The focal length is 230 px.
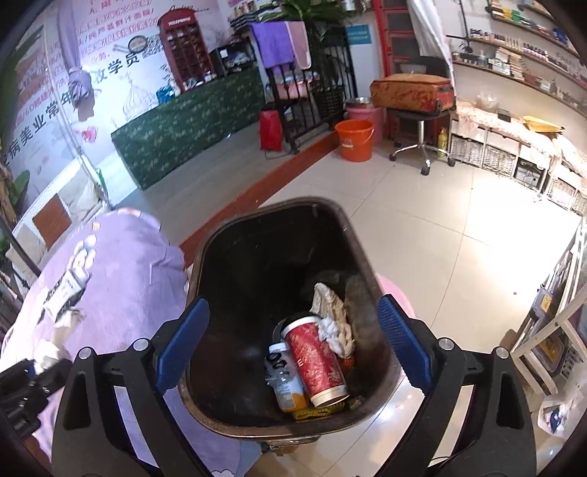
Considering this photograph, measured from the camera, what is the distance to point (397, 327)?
0.285 ft

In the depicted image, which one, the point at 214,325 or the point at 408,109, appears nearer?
the point at 214,325

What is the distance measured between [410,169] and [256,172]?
107.1cm

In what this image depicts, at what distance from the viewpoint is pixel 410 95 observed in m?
1.015

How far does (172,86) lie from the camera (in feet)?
6.418

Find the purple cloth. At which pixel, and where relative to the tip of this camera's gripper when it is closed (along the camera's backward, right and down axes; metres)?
[121, 279], offset (-0.099, -0.228, 0.018)

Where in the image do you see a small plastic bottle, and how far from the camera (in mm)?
[284,378], 351 mm

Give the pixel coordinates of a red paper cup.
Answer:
(317, 361)

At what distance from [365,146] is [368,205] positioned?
0.567 meters

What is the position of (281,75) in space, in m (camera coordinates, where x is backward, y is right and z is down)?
(-1.207, -0.090, -1.071)

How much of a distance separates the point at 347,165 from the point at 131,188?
2.433m

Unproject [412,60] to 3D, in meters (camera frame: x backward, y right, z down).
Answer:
(-1.125, 0.885, -1.328)

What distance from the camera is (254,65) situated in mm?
2298

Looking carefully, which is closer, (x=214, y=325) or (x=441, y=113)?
(x=214, y=325)

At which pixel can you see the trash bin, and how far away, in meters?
(209, 257), 0.307 meters

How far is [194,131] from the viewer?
6.907 feet

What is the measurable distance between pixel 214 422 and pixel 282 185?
149.8 centimetres

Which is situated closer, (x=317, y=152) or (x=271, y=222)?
(x=271, y=222)

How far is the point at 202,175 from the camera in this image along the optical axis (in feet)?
5.642

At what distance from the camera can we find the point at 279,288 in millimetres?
448

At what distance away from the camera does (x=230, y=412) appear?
7.91 inches
